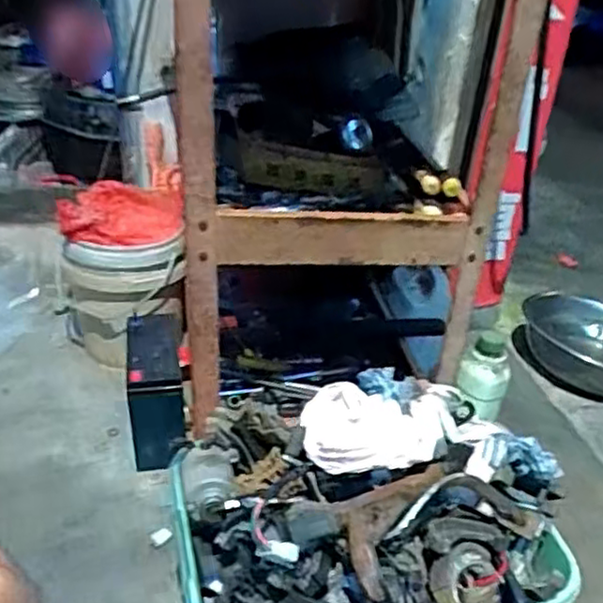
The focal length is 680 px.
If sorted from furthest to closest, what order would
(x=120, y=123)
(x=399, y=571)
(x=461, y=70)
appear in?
(x=120, y=123) > (x=461, y=70) > (x=399, y=571)

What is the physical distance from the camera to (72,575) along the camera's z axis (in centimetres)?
92.2

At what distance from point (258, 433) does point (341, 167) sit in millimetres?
375

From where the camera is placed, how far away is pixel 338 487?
0.70m

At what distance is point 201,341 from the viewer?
85.6 centimetres

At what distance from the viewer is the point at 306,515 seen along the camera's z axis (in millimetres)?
662

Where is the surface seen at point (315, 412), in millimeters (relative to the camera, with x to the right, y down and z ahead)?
(17, 127, 770)

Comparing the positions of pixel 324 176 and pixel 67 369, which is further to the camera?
pixel 67 369

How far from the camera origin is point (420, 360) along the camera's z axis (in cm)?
116.3

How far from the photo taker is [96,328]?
51.36 inches

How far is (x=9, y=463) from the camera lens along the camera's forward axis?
3.573 ft

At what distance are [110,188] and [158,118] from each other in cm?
16.0

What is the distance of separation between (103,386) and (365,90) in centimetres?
68.5

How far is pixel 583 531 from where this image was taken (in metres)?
0.96

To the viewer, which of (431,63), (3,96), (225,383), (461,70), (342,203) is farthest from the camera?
(3,96)

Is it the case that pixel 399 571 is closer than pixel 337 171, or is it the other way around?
pixel 399 571

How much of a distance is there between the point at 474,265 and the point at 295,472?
14.09 inches

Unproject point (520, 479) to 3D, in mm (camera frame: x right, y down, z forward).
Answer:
(260, 212, 774)

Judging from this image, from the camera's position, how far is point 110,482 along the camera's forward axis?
106.8 cm

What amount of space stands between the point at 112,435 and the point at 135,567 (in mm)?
300

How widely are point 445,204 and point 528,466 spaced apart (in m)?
0.34

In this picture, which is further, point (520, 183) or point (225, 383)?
point (520, 183)

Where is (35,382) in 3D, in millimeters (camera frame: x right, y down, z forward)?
(-469, 148, 1254)
